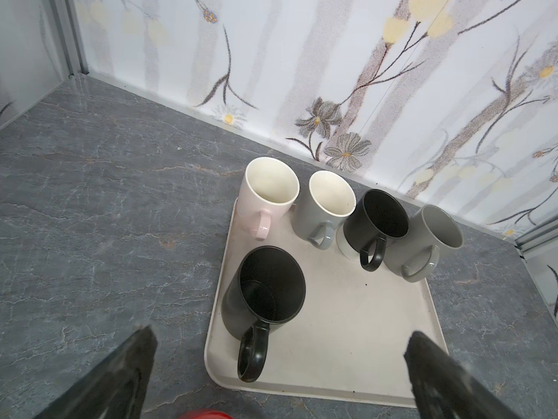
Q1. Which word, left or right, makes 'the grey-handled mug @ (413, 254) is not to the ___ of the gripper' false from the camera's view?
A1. right

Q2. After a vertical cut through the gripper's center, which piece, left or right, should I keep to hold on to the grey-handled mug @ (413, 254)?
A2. right

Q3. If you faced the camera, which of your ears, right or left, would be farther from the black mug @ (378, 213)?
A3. right

